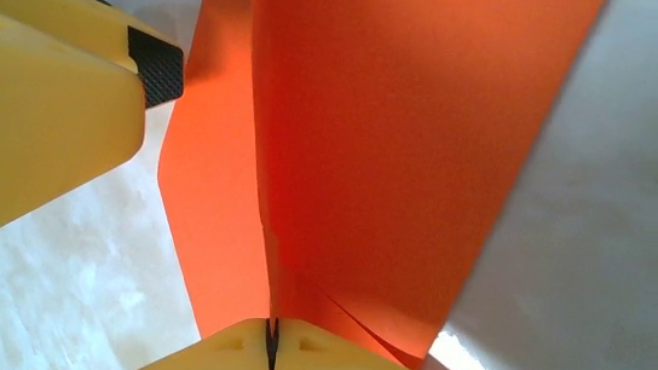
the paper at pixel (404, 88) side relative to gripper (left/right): right
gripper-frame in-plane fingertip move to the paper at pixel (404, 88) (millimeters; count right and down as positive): 28, -43
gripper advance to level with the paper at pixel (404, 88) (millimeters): 30
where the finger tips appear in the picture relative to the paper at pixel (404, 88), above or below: below
